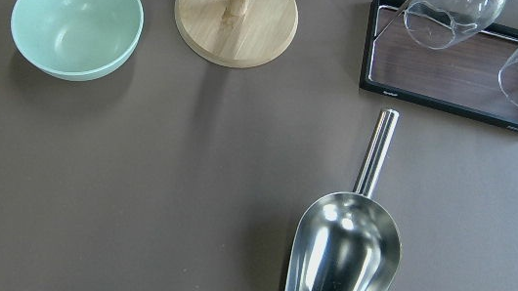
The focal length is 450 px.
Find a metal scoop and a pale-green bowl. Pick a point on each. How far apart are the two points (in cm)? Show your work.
Metal scoop: at (346, 253), depth ≈ 42.8 cm
Pale-green bowl: at (76, 20), depth ≈ 51.7 cm
Offset in the image plane ≈ 36.6 cm
Depth offset = 51.7 - 42.8 = 8.9 cm
Straight-line distance = √(offset in the image plane² + depth offset²) = √(36.6² + 8.9²) = 37.7 cm
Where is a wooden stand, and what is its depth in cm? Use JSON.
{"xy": [235, 7], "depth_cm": 52.4}
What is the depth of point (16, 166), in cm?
45.9
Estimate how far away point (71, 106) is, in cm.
49.0
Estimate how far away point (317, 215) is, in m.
0.428
